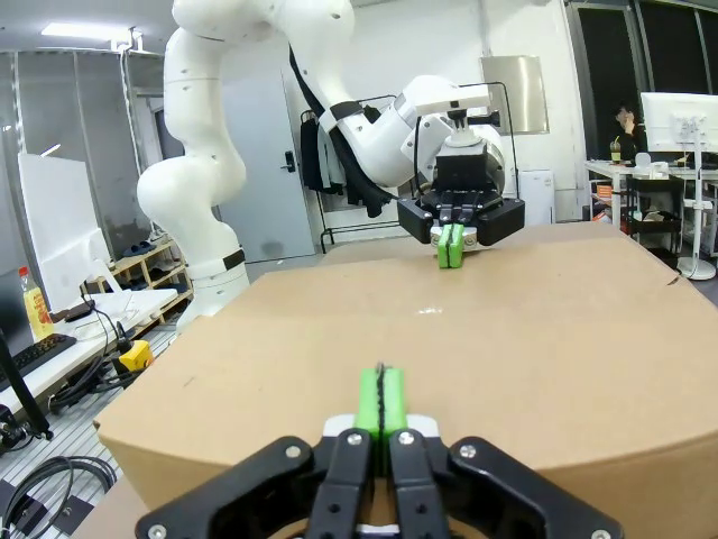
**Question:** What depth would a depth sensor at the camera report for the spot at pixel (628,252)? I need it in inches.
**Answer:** Depth: 11.0 inches.

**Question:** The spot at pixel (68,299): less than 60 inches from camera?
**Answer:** Yes

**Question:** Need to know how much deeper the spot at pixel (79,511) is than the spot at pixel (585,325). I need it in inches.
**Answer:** It's 7.4 inches deeper.

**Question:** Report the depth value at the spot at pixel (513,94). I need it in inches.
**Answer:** Depth: 139.4 inches.

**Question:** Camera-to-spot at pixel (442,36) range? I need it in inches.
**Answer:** 136.6 inches.

